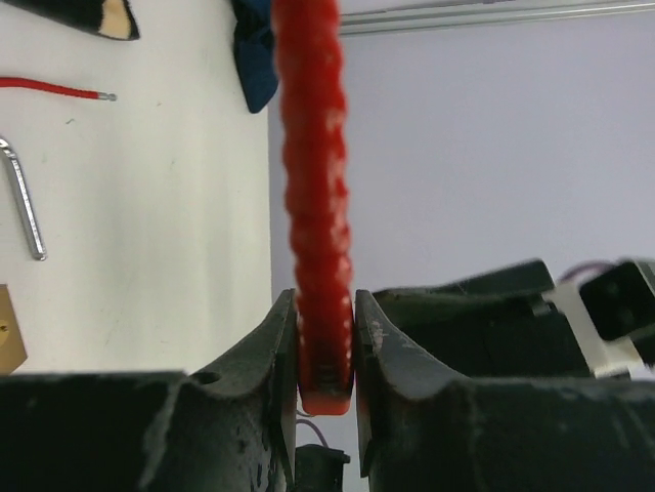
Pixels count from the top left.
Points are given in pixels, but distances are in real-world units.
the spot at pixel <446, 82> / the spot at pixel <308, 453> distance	705 mm
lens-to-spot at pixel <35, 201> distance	242 mm
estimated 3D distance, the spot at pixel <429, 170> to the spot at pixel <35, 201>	678 mm
